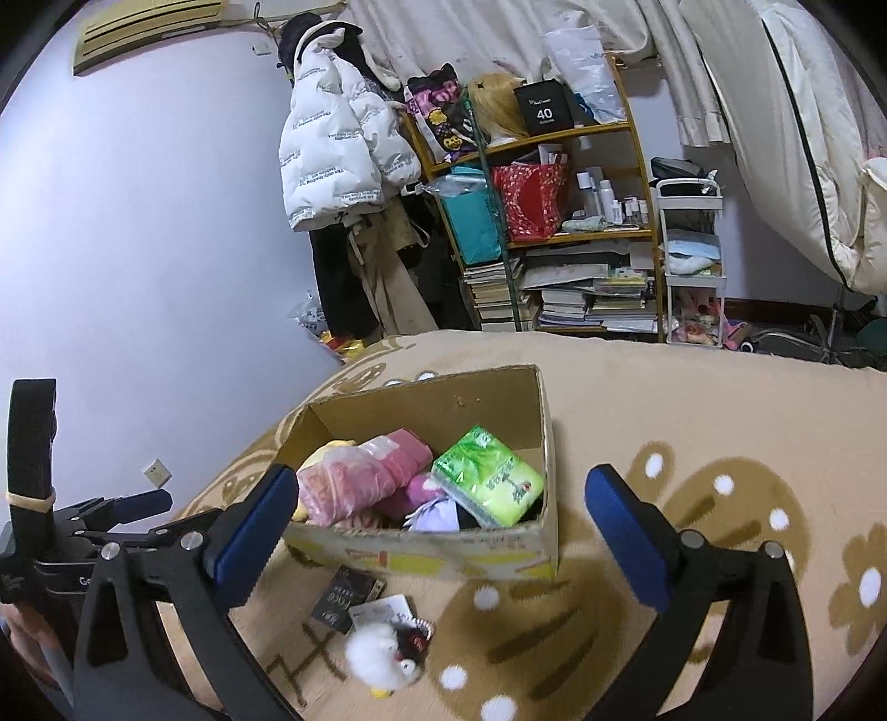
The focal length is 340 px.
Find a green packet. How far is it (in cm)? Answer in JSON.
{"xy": [497, 486], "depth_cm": 22.7}
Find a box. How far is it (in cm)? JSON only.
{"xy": [543, 106], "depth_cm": 72.9}
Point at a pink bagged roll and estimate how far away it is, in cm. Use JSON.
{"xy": [352, 476], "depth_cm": 23.5}
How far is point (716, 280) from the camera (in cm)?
70.9
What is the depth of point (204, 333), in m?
1.026
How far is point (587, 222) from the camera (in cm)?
89.5
